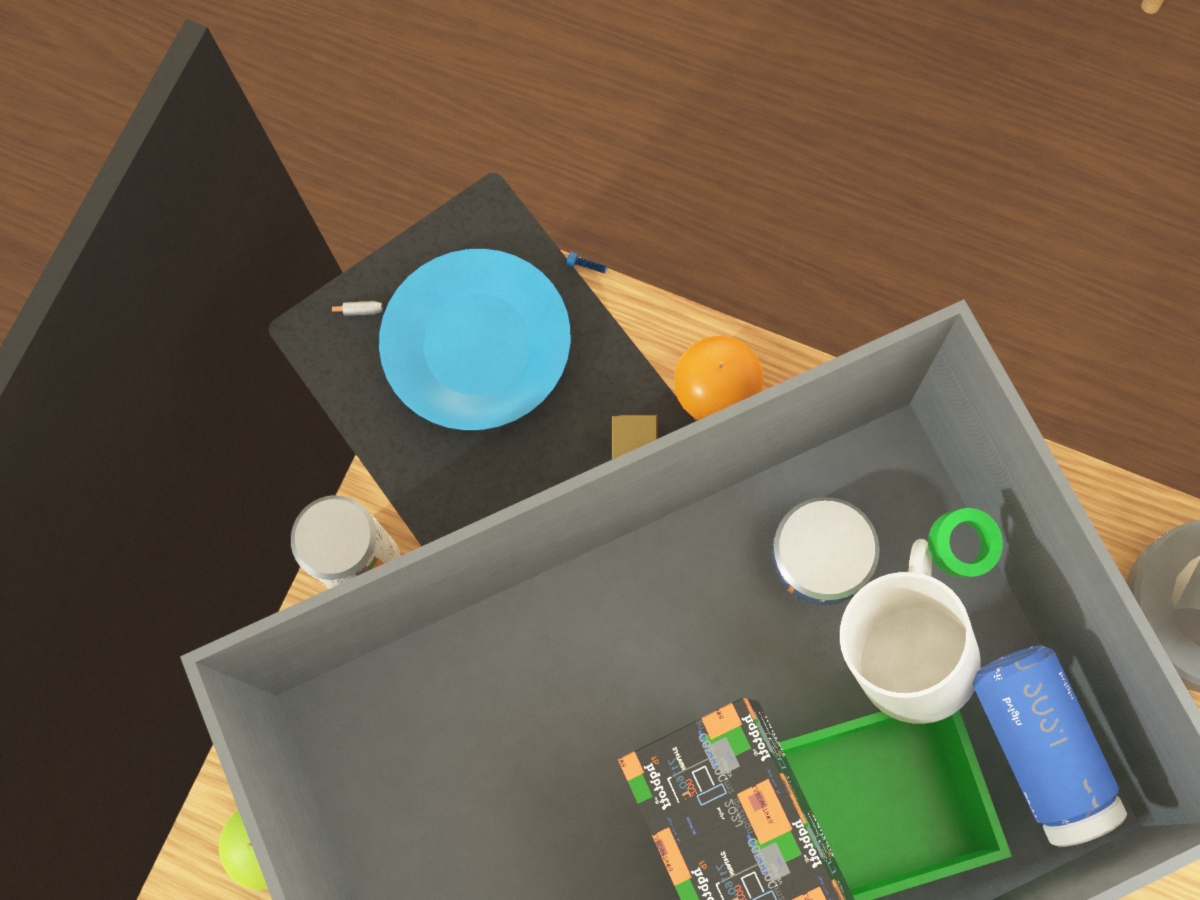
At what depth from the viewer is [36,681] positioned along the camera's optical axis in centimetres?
135.8

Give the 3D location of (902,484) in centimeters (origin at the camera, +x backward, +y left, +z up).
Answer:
(-122.5, -25.4, -2.9)

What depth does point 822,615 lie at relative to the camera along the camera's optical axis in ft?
3.932

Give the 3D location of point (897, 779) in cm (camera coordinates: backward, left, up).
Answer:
(-115.8, -23.6, -26.2)

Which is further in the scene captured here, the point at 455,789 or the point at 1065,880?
the point at 455,789

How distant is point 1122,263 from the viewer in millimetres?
2229

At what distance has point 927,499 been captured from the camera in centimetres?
122.1

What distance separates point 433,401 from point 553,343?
11.5 cm

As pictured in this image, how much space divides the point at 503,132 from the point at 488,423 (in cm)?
119.8

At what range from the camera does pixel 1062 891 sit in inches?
39.69

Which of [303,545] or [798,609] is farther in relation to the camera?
[798,609]

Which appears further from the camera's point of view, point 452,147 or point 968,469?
point 452,147

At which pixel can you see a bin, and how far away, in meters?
(897, 801), 1.154 meters

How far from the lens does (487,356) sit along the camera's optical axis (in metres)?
1.269

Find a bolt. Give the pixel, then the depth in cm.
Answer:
(584, 263), 128.3 cm

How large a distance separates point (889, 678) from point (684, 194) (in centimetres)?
131.9

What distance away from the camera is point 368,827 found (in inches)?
46.00

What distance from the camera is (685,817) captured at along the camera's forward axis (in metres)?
1.035

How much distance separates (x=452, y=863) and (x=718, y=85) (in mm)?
1523
